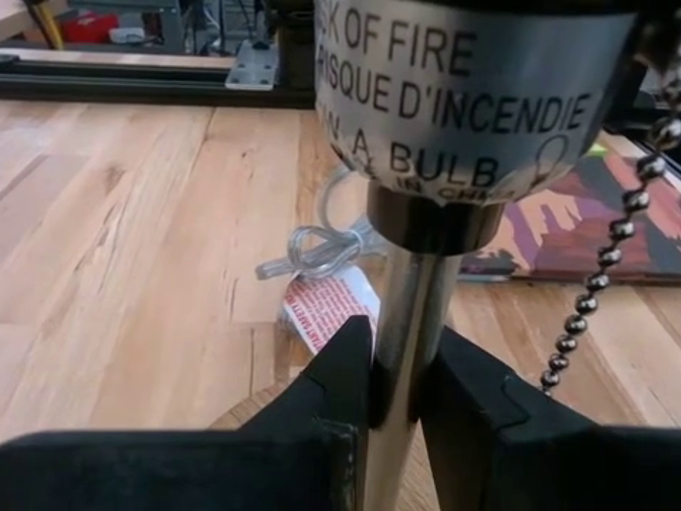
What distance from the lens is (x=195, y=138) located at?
42.0cm

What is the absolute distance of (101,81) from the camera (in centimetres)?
47.5

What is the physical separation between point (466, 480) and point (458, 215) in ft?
0.134

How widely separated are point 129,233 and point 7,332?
0.093 m

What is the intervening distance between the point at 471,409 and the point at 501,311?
8.39 inches

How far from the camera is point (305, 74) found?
49.8 centimetres

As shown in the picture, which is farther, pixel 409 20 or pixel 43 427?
pixel 43 427

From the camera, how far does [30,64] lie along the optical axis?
48.9 cm

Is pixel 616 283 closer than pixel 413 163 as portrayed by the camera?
No

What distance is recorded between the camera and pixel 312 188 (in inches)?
14.51

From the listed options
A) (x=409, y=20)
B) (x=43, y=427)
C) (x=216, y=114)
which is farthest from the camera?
(x=216, y=114)

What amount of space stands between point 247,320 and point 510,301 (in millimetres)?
154

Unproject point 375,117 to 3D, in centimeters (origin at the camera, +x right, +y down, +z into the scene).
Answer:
(0.5, -1.9, 6.2)

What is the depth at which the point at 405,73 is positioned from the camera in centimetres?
5.7

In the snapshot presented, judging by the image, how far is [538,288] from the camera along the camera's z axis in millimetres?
282

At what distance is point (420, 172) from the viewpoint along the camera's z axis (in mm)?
63

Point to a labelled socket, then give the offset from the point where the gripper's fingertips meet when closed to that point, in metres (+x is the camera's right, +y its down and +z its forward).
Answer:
[467,85], offset (0.002, -0.040, -0.053)

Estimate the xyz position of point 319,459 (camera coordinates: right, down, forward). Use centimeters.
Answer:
(-0.2, 1.6, 3.5)
